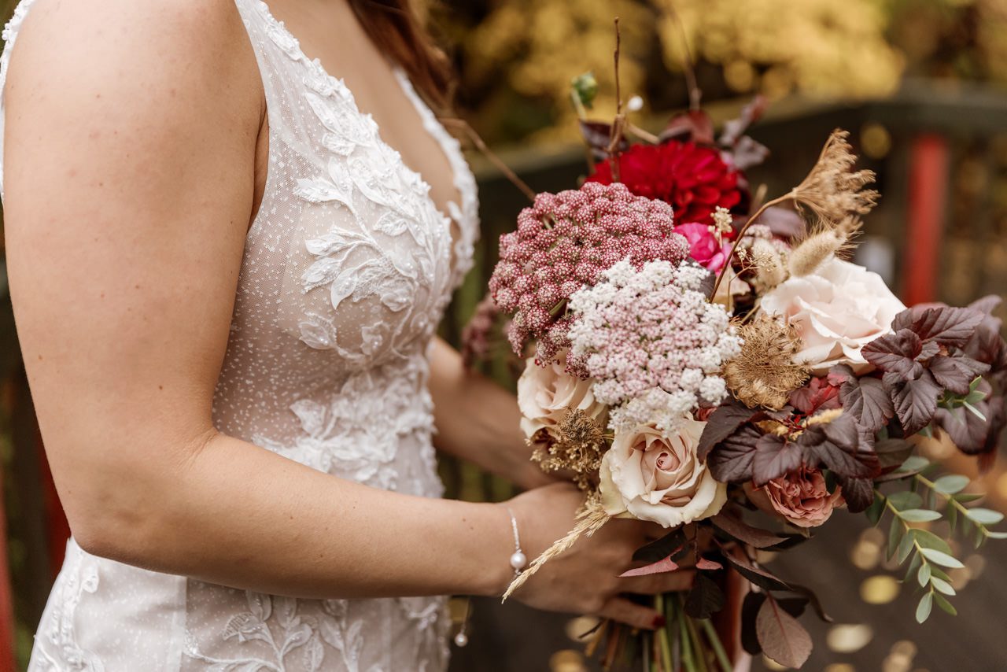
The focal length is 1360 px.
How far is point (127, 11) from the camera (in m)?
0.613
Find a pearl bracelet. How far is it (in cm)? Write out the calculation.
Position in the image: (514, 563)
Edges: (456, 646), (517, 519)
Size in the image = √((517 − 456)² + (646 − 519)²) = 141 px
True size ≈ 7.7 cm
Depth = focal length × true size ÷ size in the image = 1360 × 7.7 ÷ 141 = 74.3 cm
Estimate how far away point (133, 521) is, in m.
0.647
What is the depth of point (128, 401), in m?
0.623
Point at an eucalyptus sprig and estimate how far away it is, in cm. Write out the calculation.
Position in the image: (920, 550)
Edges: (898, 492), (952, 614)
Size in the image = √((952 − 898)² + (614 − 492)²) = 133 px
True size ≈ 7.1 cm
Depth = focal length × true size ÷ size in the image = 1360 × 7.1 ÷ 133 = 72.6 cm
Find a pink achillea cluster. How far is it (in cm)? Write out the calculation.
Position in the image: (574, 255)
Edges: (502, 309), (658, 201)
Size in the image = √((658 − 502)² + (309 − 201)²) = 190 px
True size ≈ 9.7 cm
Depth = focal length × true size ÷ size in the image = 1360 × 9.7 ÷ 190 = 69.4 cm
